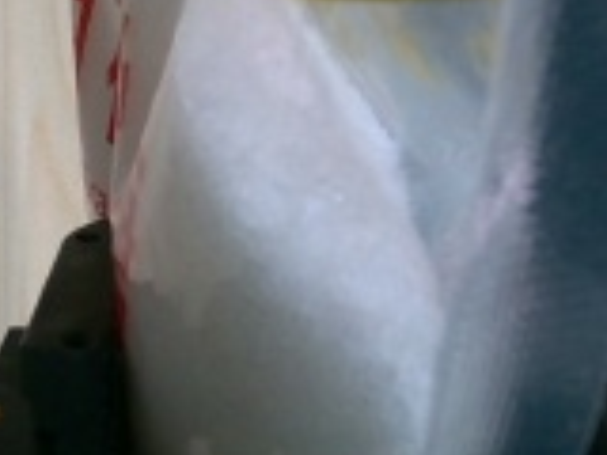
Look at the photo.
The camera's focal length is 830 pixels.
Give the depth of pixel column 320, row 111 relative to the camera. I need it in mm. ~62mm
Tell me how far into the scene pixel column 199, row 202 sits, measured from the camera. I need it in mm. ~68mm
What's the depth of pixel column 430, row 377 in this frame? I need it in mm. ~62mm
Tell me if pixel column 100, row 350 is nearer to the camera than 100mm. yes
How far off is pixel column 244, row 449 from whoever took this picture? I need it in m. ~0.07m
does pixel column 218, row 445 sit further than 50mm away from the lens yes
